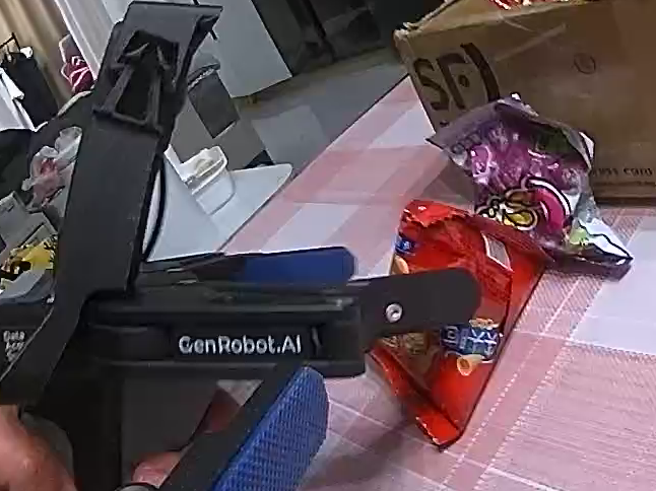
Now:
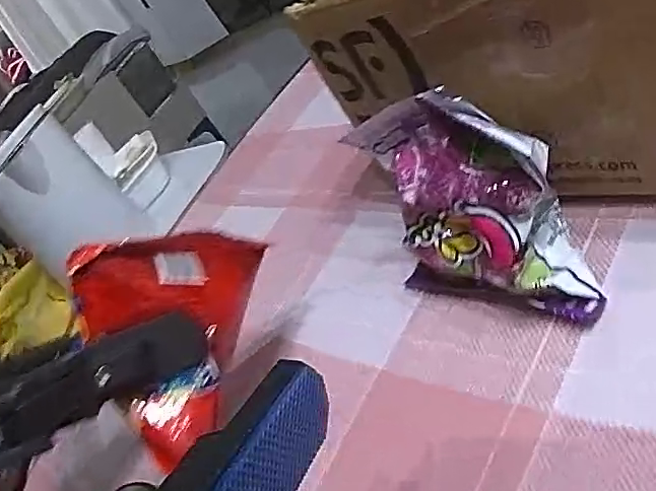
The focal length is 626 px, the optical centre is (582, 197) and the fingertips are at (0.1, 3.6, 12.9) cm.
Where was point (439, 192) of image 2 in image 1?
[508, 173]
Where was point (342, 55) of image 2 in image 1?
[437, 72]
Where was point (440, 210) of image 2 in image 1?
[507, 189]
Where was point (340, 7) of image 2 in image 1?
[440, 34]
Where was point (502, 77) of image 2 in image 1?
[559, 96]
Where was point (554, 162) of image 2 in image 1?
[593, 166]
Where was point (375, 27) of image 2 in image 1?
[466, 51]
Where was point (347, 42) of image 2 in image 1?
[442, 61]
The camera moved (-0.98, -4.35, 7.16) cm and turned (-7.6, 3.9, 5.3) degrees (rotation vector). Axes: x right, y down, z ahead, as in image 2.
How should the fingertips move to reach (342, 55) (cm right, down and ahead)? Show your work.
In image 1: (437, 72)
Lens distortion: too large to triangulate
Depth by eye ≈ 24.3 cm
Right of the camera ≈ -10.0 cm
Down from the camera ≈ -5.9 cm
From the fingertips = (right, down, depth) - fingertips = (-10.0, -5.9, 24.3) - (0.1, 3.6, 12.9) = (-10.1, -9.5, 11.4) cm
Between the fingers? no
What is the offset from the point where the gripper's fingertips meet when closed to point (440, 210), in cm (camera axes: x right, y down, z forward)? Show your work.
In image 1: (507, 189)
Lens distortion: small
With the camera's turn undone = (507, 189) rotated by (7.6, -3.9, -5.3) degrees = (458, 114)
Shift in y = 114 - 210 = -96 px
Pixels from centre = 114 - 197 = -83 px
Depth = (focal length × move down - pixels from centre × move ahead) / shift = (626 × (-4.35) - (-83) × 7.16) / (-96) = (-2723.1 - (-594.28)) / (-96) = -2128.82 / (-96) = 22.2 cm
Right of the camera = (x - centre x) × depth / focal length = (440 - 582) × 22.2 / 626 = -5.0 cm
Down from the camera = (y - centre y) × depth / focal length = (210 - 197) × 22.2 / 626 = 0.5 cm
From the fingertips = (right, down, depth) - fingertips = (-5.0, 0.5, 22.2) - (0.1, 3.6, 12.9) = (-5.1, -3.1, 9.3) cm
Between the fingers? no
